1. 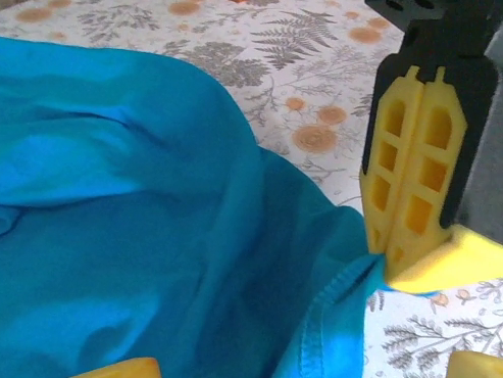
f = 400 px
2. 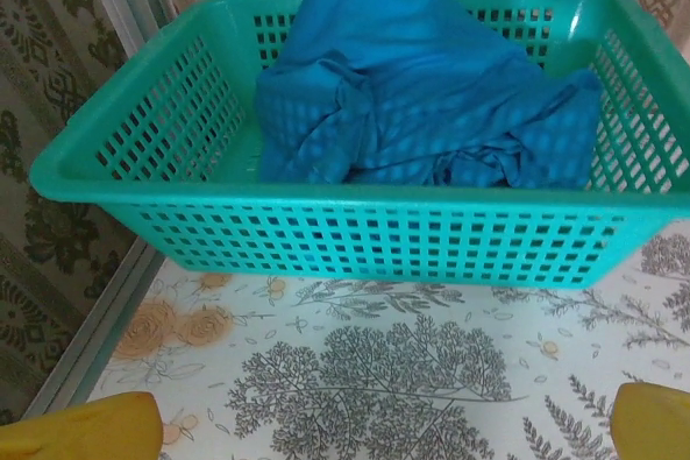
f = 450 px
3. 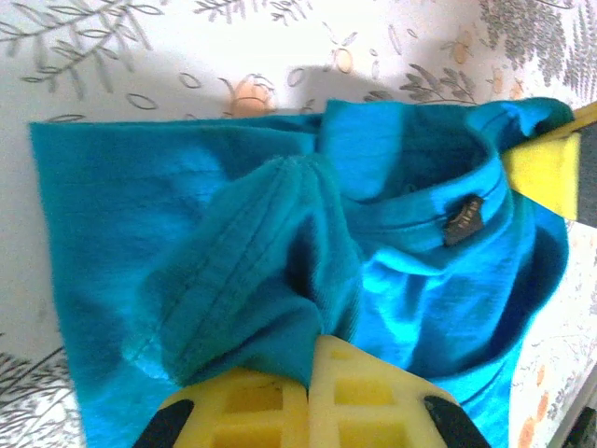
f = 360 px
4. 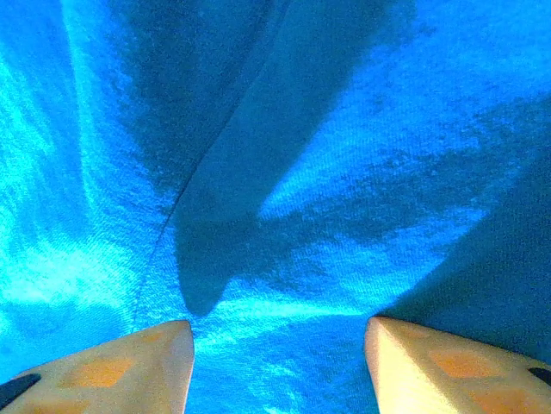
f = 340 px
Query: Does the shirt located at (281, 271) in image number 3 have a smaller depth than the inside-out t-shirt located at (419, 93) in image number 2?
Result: Yes.
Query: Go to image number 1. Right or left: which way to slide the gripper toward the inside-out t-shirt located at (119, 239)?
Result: Left.
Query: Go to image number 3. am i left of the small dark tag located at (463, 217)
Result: Yes.
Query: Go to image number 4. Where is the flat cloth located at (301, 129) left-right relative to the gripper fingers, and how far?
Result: 0.004 m to the right.
